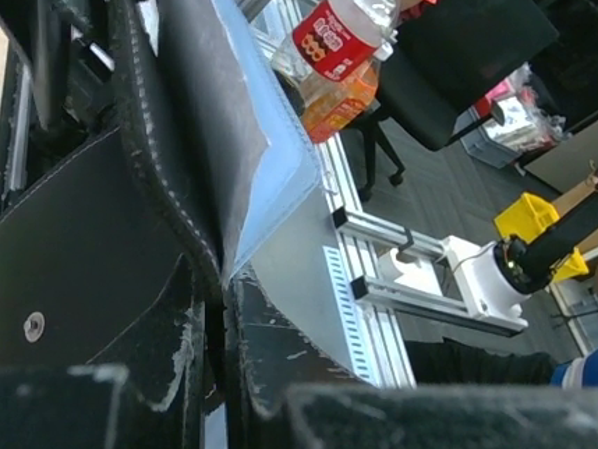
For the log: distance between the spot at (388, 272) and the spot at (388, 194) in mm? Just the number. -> 2008
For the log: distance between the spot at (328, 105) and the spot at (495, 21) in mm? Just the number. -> 2149
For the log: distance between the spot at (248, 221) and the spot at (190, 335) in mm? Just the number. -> 24
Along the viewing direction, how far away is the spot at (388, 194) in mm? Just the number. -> 2961
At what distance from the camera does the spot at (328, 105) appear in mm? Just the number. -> 956
